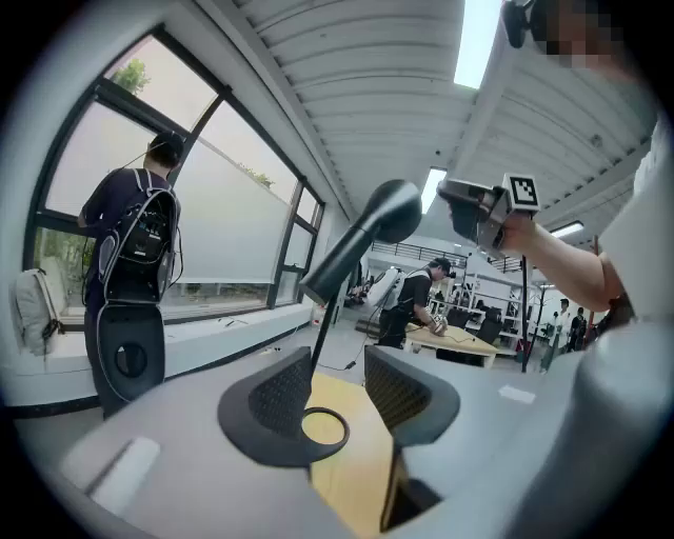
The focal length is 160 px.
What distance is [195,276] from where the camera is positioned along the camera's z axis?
47.48 inches

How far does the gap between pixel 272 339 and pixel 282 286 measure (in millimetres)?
931

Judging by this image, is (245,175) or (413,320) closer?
(245,175)

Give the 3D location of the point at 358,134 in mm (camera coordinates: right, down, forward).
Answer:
(290, -1711, 1644)

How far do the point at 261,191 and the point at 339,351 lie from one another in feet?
8.230

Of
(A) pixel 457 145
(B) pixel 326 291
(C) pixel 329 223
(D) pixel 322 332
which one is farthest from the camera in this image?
(C) pixel 329 223

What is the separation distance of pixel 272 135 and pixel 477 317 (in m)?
5.383

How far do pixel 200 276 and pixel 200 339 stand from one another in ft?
1.943

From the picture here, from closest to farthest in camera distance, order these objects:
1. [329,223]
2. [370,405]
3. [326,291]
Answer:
[326,291] < [370,405] < [329,223]

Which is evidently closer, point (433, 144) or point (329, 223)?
point (433, 144)

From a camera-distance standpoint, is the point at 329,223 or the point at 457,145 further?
the point at 329,223

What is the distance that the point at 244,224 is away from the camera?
64.81 inches

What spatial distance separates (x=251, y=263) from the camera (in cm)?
187.5

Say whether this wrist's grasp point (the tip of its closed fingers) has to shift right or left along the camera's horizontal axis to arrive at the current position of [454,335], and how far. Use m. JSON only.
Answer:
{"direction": "right", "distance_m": 1.287}

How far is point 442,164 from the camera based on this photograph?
67.22 inches

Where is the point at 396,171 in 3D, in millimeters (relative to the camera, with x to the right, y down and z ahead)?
(954, -1546, 2177)

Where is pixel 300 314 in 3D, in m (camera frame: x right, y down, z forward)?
(-0.613, 0.791, 2.696)

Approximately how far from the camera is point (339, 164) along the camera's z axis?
2.371 meters

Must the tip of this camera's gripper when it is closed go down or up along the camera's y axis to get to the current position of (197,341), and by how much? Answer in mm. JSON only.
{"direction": "down", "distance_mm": 553}

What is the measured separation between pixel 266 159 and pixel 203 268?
148.7 cm

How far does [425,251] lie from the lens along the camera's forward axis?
182.28 inches

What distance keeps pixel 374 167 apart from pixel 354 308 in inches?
135.37

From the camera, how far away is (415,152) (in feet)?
5.508

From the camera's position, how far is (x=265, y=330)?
1.859 meters

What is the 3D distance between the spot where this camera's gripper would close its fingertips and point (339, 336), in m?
3.030

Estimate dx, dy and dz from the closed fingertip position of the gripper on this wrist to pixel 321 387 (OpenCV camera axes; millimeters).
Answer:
(-57, 370, 379)

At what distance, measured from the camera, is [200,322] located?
4.050ft
